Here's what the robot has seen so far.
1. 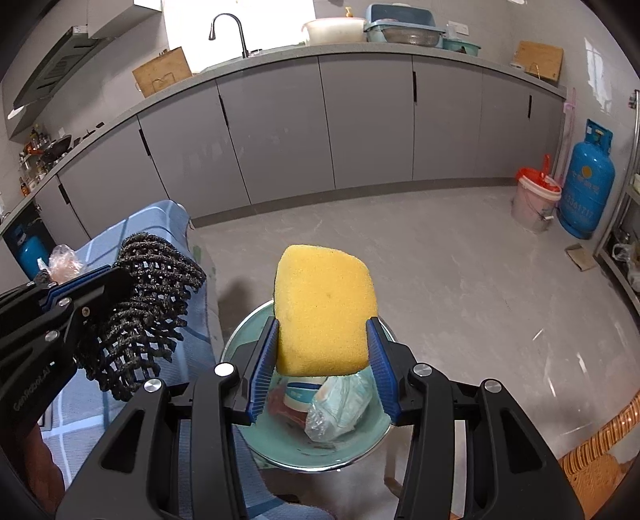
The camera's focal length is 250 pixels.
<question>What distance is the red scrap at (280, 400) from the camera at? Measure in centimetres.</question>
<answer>It's 37.0 centimetres away.</answer>
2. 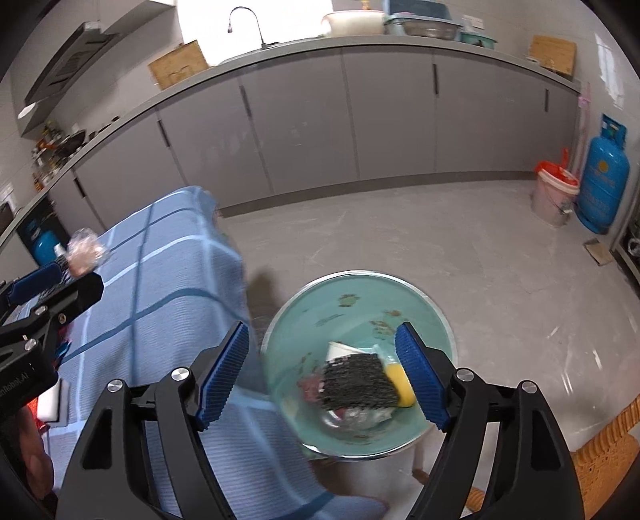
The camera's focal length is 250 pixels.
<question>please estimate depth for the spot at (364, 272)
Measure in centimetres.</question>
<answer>30.9 centimetres.</answer>
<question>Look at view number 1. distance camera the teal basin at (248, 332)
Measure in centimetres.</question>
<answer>31.2 centimetres.</answer>
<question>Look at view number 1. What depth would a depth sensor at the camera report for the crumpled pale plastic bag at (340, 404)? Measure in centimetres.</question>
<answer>Around 33.4 centimetres.</answer>
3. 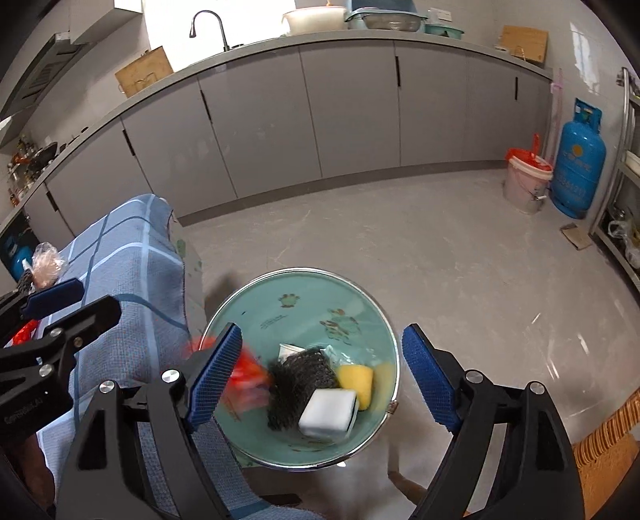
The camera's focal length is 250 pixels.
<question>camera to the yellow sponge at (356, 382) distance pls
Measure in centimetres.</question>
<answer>That's 31.3 centimetres.</answer>
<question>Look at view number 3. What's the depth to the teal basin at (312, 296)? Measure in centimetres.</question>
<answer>Its depth is about 32.3 centimetres.</answer>
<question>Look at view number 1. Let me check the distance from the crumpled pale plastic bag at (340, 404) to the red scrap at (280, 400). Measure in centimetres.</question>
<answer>Around 10.6 centimetres.</answer>
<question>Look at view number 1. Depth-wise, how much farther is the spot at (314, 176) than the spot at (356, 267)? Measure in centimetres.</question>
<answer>Estimated 98.7 centimetres.</answer>
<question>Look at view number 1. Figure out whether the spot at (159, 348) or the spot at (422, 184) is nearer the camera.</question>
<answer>The spot at (159, 348).</answer>
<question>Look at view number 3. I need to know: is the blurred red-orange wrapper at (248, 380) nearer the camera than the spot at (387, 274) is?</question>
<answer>Yes</answer>
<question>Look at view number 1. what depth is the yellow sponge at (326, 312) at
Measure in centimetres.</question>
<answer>Depth: 11.9 centimetres.</answer>
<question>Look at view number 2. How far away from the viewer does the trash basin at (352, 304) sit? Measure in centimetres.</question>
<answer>Somewhere near 35.4 centimetres.</answer>
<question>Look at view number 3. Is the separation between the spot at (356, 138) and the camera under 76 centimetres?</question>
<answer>No</answer>
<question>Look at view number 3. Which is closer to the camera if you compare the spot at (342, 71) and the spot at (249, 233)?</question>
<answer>The spot at (342, 71).</answer>
